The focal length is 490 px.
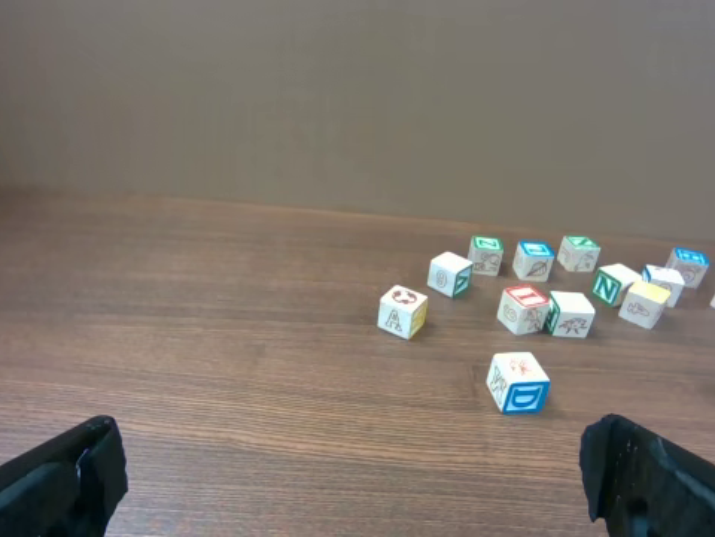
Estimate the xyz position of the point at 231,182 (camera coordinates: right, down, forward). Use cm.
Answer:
(-16.2, -11.0, 62.5)

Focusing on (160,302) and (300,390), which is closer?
(300,390)

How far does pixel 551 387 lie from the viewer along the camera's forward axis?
0.361 meters

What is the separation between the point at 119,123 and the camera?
59.6 centimetres

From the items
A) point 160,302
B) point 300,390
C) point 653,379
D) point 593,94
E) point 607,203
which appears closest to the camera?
point 300,390

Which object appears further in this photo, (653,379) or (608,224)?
(608,224)

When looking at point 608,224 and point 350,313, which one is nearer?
point 350,313

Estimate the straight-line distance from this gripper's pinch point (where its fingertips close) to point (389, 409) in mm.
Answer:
246

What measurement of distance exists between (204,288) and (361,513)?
0.260 metres

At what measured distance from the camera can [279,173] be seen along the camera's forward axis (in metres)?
0.615

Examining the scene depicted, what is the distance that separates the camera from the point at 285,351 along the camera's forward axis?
1.239ft

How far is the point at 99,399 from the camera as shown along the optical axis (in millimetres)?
323

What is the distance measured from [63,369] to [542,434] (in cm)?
33.7

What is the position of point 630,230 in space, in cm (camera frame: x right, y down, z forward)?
(35.6, -4.9, 62.1)

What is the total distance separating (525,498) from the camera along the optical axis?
10.93 inches

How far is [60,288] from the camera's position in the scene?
1.417 ft

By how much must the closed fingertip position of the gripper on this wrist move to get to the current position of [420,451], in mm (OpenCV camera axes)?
(40, 81, 207)

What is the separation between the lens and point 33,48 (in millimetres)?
559

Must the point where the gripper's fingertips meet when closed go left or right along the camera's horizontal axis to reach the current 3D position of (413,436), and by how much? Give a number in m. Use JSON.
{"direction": "right", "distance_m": 0.036}

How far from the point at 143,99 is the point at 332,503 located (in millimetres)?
516

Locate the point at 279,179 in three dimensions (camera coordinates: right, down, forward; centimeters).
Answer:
(-9.9, -11.3, 61.9)

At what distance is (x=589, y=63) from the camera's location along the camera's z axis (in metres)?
0.527

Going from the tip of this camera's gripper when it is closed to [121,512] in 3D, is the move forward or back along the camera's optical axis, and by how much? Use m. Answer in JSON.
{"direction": "forward", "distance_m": 0.161}

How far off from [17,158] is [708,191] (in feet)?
2.885

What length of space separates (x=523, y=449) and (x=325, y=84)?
43.6cm

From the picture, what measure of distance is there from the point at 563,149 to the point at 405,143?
0.189 m

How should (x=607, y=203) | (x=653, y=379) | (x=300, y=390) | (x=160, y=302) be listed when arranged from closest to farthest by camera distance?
(x=300, y=390)
(x=653, y=379)
(x=160, y=302)
(x=607, y=203)
